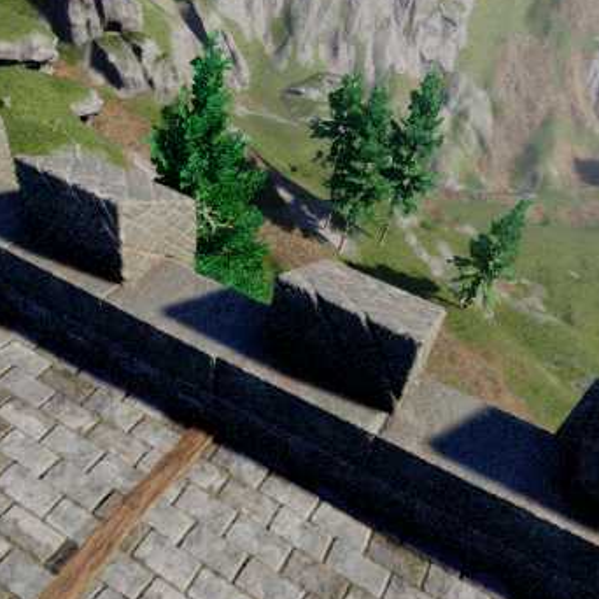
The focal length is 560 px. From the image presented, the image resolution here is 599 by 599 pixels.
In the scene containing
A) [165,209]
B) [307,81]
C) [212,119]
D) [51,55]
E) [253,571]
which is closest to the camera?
[253,571]

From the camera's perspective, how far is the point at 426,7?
77789 mm

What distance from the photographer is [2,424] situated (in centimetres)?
551

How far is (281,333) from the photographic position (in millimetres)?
5086

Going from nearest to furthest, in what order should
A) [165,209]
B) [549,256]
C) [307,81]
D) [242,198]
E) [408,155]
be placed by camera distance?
[165,209], [242,198], [408,155], [549,256], [307,81]

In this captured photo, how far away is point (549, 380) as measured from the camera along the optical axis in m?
41.2

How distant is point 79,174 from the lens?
560 cm

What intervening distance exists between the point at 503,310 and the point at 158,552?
4909 cm

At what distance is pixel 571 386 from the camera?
43121 mm

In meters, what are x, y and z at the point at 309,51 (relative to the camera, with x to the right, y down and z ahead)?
(1.19, -32.95, 75.49)

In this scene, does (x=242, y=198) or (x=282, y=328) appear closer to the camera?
(x=282, y=328)

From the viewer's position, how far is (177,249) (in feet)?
20.8

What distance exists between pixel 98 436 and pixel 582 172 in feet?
289

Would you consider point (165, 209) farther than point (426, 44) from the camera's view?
No

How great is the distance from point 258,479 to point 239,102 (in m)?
69.0

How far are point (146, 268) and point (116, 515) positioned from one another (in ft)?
8.09

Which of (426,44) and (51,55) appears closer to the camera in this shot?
(51,55)

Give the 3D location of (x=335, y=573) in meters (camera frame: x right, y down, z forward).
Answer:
(0.31, 2.42, 4.89)

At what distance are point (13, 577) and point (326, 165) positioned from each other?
6180 centimetres

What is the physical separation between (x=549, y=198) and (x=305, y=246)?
4553 cm

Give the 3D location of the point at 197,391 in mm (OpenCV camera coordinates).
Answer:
(-1040, 933, 5620)

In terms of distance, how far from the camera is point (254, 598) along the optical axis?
15.2ft

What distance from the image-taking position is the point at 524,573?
4859 millimetres
